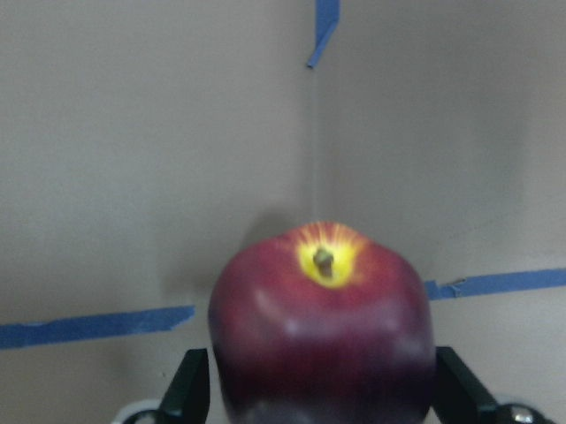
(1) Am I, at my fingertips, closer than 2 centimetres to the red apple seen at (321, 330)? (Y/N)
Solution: N
